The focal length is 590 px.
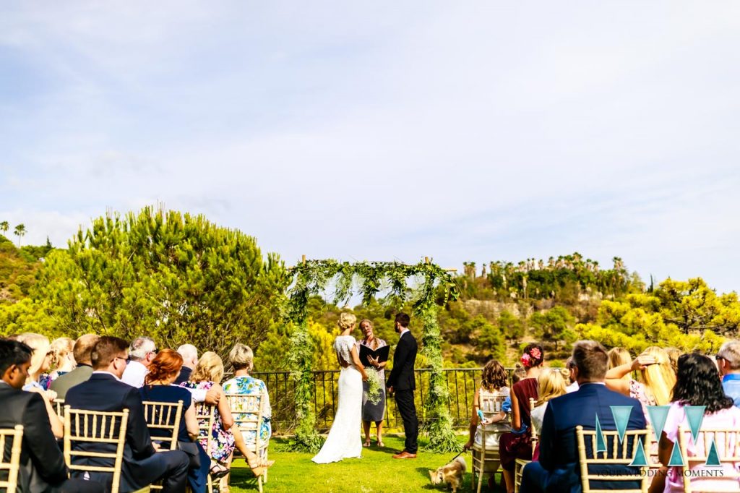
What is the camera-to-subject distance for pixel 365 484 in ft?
21.5

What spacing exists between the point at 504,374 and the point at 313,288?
13.6 ft

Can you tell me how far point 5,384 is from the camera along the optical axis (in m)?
3.15

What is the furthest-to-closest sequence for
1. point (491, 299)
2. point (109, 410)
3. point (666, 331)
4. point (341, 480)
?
point (491, 299), point (666, 331), point (341, 480), point (109, 410)

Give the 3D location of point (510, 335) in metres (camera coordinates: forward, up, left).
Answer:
(46.56, -7.05, -11.11)

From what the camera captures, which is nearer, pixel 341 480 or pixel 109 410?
pixel 109 410

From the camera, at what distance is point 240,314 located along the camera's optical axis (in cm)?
1258

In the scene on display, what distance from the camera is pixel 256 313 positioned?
1275cm

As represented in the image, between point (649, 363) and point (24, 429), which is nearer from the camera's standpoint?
point (24, 429)

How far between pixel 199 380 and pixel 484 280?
65.6 metres

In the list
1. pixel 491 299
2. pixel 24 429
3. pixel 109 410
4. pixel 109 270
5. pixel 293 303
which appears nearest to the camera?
pixel 24 429

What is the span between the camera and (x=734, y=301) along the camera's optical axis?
2144 centimetres

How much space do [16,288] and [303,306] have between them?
36269 mm

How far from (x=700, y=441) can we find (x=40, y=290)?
13.2m

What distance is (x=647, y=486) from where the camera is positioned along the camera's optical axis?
3.33 metres

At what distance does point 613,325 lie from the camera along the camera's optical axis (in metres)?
23.8

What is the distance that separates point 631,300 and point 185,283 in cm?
1841

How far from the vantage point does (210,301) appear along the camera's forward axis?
12281mm

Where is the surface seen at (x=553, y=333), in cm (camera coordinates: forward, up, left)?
(4638, -685, -1448)

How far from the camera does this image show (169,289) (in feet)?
39.6

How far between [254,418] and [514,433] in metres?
2.63

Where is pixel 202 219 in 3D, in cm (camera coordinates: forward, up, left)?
(1280, 59, 363)
